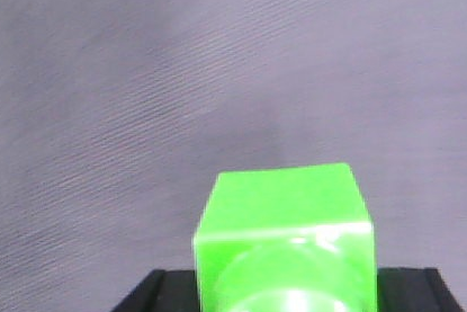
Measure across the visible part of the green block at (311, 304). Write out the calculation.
Actual span ~ 2.9 cm
Edge pixels: (202, 310), (376, 301)
Span in the image = sqrt((376 - 202)**2 + (310 - 301)**2) = 174 px
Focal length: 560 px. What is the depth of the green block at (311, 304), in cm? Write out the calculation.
Distance from the camera = focal length * actual span / span in the image = 560 * 2.9 / 174 = 9.3 cm
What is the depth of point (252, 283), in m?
0.086
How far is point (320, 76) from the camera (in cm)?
18.6
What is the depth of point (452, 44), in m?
0.187
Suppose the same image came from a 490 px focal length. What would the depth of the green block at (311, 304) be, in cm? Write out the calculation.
Distance from the camera = focal length * actual span / span in the image = 490 * 2.9 / 174 = 8.2 cm
